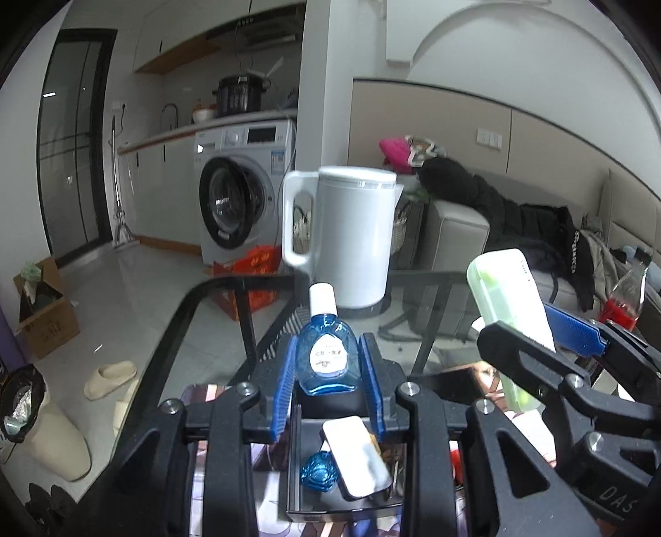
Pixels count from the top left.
Comparing the surface at (x=234, y=289) with the surface at (x=520, y=141), the object at greater depth is the surface at (x=520, y=141).
Looking through the camera, the surface at (x=144, y=262) is about 151.1 cm away.
Measured in 3D, the distance from the surface at (x=234, y=289) to the surface at (x=520, y=141) is 177.4 cm.
The surface at (x=202, y=152) sits 114.1 cm from the camera.
The camera's distance to the surface at (x=334, y=322) comes out to 12.2 cm.
distance from the surface at (x=180, y=136) to the surface at (x=144, y=262) is roughly 93.4 cm
Measured from the camera, the surface at (x=453, y=144) is 127.6 cm away.
The image puts the surface at (x=180, y=136) at a depth of 125.0 cm.
